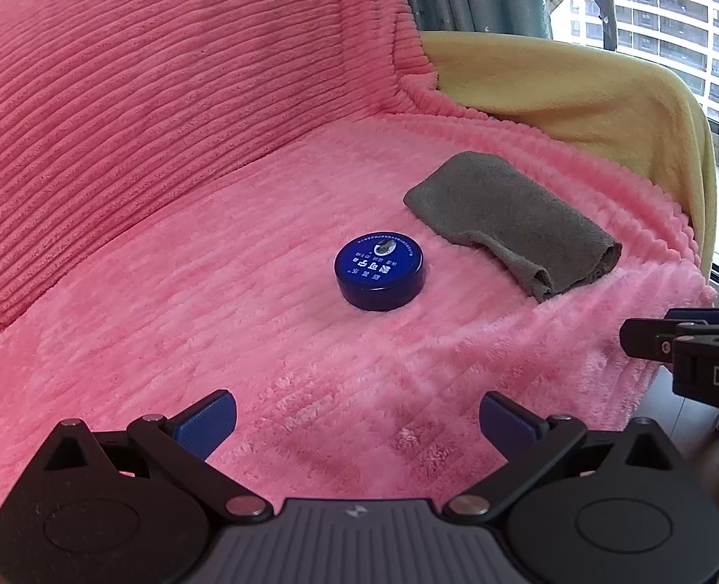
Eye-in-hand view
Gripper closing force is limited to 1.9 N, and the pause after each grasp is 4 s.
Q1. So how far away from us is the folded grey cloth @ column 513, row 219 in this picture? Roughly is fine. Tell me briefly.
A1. Looks like 28 centimetres.

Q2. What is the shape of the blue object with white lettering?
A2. It is round, like a short cylinder.

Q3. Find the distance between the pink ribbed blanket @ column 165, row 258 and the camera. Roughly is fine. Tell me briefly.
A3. Looks like 36 centimetres.

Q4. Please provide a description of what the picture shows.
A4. A dark-blue tin and a folded grey cloth rest on a seat covered in pink ribbed fabric, with a gripper's black jaws in the foreground.

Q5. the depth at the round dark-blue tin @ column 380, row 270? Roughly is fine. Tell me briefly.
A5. 27 centimetres, roughly.

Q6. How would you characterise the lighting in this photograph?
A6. Bright, with daylight from a window

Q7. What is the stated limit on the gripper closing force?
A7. 1.9 N

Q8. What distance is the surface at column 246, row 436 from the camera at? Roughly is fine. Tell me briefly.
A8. About 20 centimetres from the camera.

